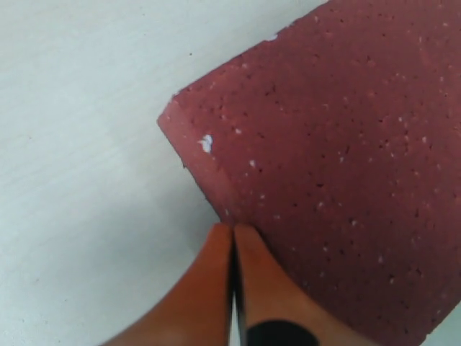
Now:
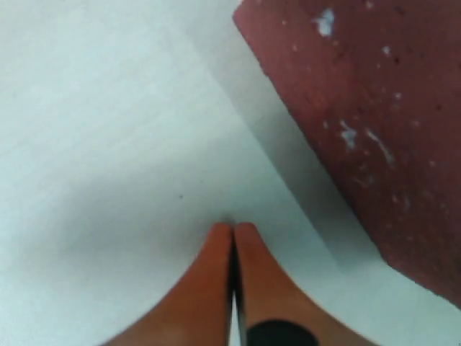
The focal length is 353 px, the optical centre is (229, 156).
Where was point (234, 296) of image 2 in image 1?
on the gripper
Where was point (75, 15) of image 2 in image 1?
out of view
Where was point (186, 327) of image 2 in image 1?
on the gripper
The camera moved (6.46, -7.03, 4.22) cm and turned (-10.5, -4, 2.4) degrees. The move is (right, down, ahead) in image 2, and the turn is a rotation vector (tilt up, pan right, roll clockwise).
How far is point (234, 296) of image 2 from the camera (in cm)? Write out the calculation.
In image 1: it moves with the camera, so can't triangulate
Depth by eye: about 10.6 cm
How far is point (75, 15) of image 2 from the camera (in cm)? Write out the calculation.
In image 1: out of view, so can't triangulate
Depth by eye: about 11.2 cm
